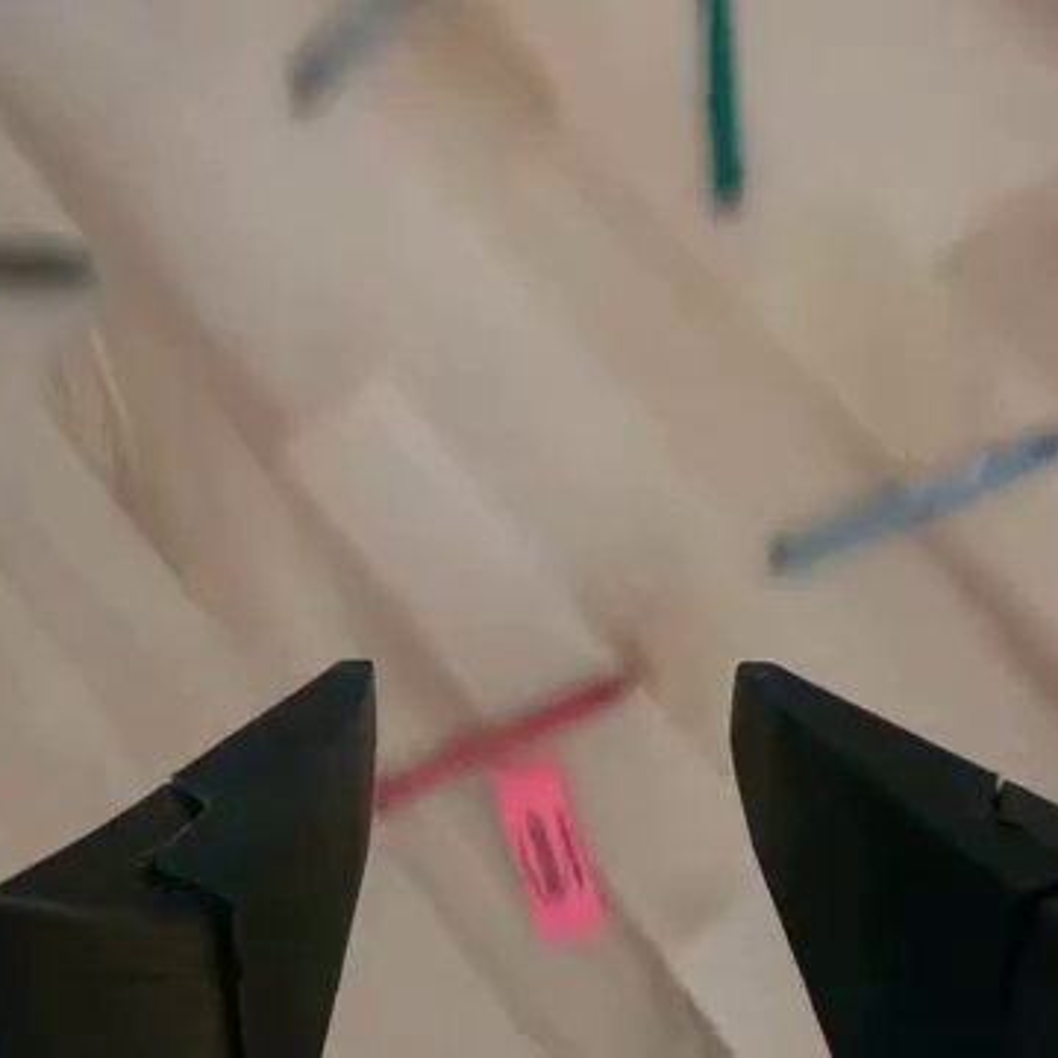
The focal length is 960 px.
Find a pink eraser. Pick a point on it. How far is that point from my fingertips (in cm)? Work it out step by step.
Where the fingertips would meet: at (566, 698), depth ≈ 10.9 cm
Pink eraser: at (530, 783), depth ≈ 27.6 cm
Forward = object depth − fingertip depth = 27.6 − 10.9 = 16.7 cm
Right of the fingertips ≈ 0.6 cm
Down from the fingertips ≈ 5.3 cm
Straight-line distance = √(forward² + right² + down²) = √(16.7² + 0.6² + 5.3²) = 17.5 cm
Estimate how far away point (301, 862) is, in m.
0.07
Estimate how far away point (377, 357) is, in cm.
29.3
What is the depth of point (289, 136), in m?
0.30
